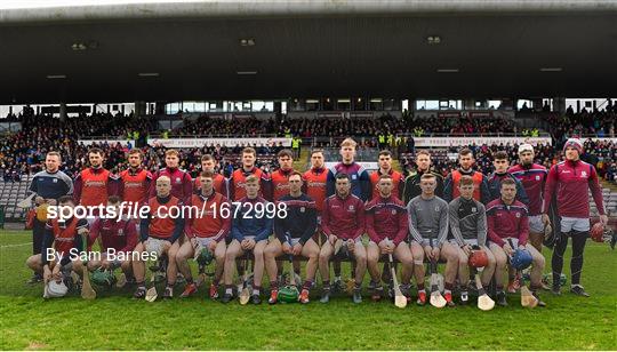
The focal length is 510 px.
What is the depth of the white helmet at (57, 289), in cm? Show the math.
Edges: (43, 289), (68, 289)
Physical span ≈ 31.3 cm
Span in pixels = 68 - 43 = 25 px
Distance = focal length * physical span / span in pixels = 510 * 31.3 / 25 = 638.5 cm
